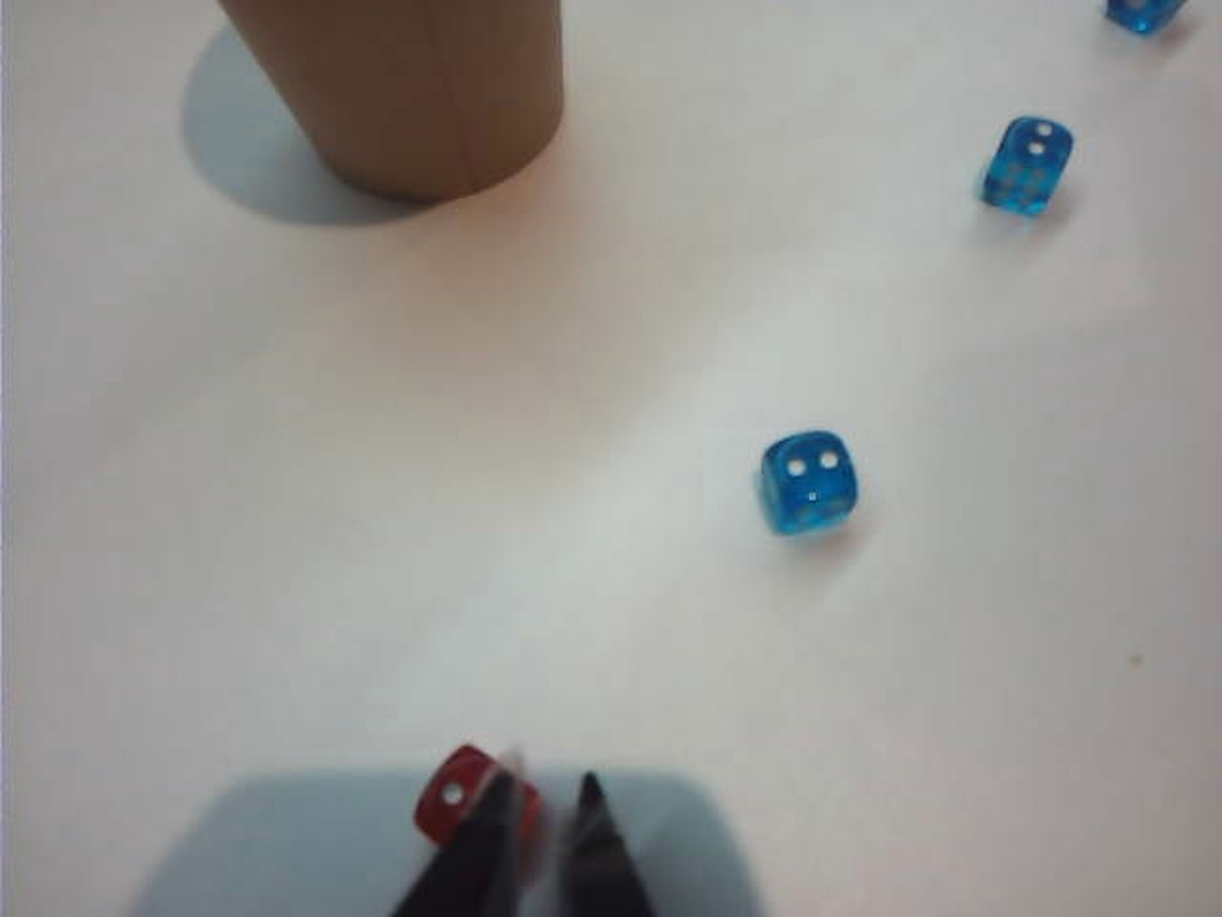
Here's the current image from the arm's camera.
- I'd like to know the width of the blue die.
- About 0.6 in
- camera to the blue die distance pls
- About 4.8 in
- What's the length of the vector from the blue die at [808, 480] to the paper cup at [413, 86]?
- About 3.5 in
